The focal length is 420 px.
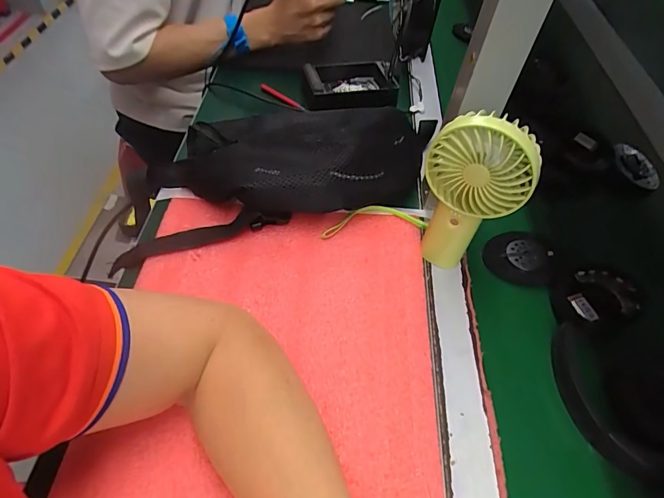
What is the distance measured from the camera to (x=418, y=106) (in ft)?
2.04

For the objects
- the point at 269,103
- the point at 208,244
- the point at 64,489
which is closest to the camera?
the point at 64,489

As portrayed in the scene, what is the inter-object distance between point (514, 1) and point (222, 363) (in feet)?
1.10

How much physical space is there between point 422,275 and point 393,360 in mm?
99

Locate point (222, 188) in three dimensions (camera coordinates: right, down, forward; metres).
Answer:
(-0.112, -0.062, 0.435)

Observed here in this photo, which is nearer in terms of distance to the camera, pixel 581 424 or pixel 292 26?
pixel 581 424

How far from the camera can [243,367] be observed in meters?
0.28

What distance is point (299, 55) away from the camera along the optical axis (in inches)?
25.47

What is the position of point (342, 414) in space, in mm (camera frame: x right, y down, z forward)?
(8, 130, 334)

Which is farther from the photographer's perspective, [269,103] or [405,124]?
[269,103]

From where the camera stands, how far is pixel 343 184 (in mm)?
447

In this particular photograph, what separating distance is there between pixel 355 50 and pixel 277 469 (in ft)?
2.23

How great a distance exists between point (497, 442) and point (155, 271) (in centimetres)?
33.3

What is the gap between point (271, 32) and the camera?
69.0cm

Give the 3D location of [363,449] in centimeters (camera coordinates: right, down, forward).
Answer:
(2.4, 15.0, 31.8)

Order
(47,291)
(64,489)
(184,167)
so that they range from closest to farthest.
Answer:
(47,291) < (64,489) < (184,167)

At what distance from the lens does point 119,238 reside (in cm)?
65.1

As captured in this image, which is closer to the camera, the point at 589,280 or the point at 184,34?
the point at 589,280

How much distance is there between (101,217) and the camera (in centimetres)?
69.3

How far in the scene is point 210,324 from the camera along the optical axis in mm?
293

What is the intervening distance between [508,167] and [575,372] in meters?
0.19

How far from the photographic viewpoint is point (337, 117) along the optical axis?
1.593 ft

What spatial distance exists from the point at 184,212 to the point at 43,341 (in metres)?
0.26
